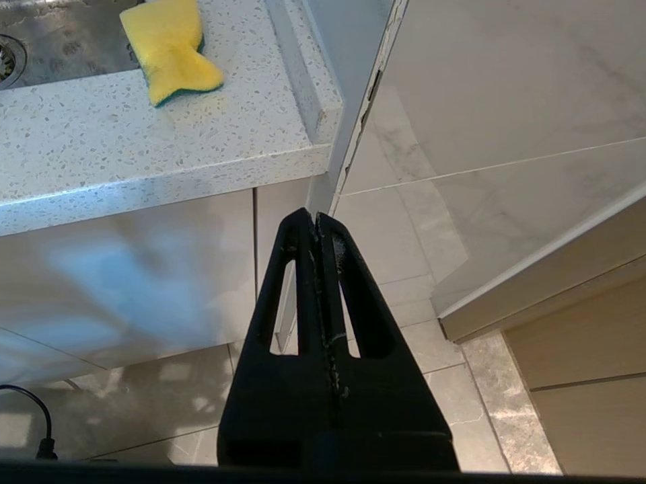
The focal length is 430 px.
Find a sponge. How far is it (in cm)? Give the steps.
Location: (160, 22)
Edges: (138, 60), (202, 38)
Size in the image = sqrt((202 - 138)^2 + (60 - 38)^2) = 68 px
True size ≈ 5.4 cm
Depth = focal length * true size / size in the image = 430 * 5.4 / 68 = 34.1 cm
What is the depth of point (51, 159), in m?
0.31
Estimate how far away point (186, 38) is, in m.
0.34
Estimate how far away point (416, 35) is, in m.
0.23
